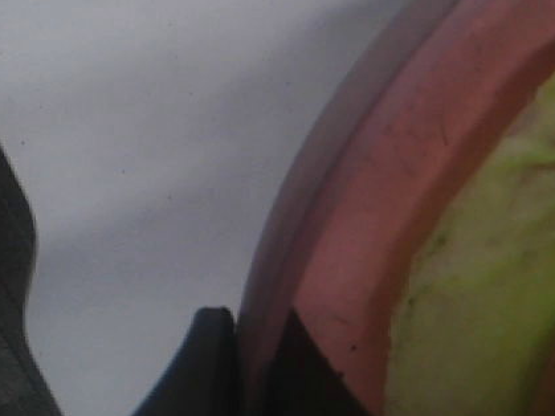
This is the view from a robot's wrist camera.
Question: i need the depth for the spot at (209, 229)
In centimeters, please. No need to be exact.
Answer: 27 centimeters

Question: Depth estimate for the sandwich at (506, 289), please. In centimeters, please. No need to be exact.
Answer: 13 centimeters

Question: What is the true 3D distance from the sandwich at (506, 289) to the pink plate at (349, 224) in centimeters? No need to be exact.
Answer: 3 centimeters

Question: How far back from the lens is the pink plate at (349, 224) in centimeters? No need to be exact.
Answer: 13 centimeters

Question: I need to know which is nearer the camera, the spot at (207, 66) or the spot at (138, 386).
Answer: The spot at (207, 66)

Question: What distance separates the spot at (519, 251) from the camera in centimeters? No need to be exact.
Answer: 13 centimeters

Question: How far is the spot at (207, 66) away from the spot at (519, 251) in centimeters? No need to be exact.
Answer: 15 centimeters

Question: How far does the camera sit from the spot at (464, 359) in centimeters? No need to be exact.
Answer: 14 centimeters

